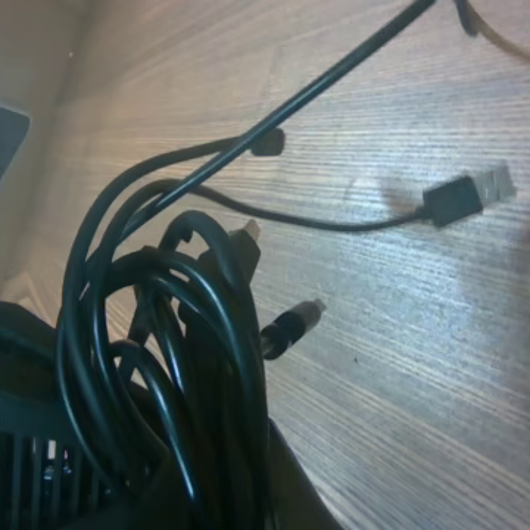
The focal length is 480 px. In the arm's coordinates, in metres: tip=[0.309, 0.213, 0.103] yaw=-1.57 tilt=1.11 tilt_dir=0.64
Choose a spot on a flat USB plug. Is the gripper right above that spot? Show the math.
Flat USB plug: pixel (473, 192)
Spot straight below the gripper: (490, 445)
Error right in the picture ~ 0.011 m (measured parallel to the ground, though from here the point appears left of the landing spot)
Error up in the picture ~ 0.095 m
Picture right, in the arm's axes = (cos(yaw), sin(yaw)) = (cos(-1.57), sin(-1.57)) = (0.001, -1.000)
Picture up, in the arm's axes = (-sin(yaw), cos(yaw)) = (1.000, 0.001)
Move = error right * picture right + error up * picture up = 0.011 * (0.001, -1.000) + 0.095 * (1.000, 0.001) = (0.095, -0.011) m
Target = tip + move = (0.309, 0.213) + (0.095, -0.011) = (0.404, 0.202) m
Distance to move = sqrt(0.095**2 + (-0.011)**2) = 0.096 m
Lined up (within 0.02 m)? 0.096 >= 0.02, so no
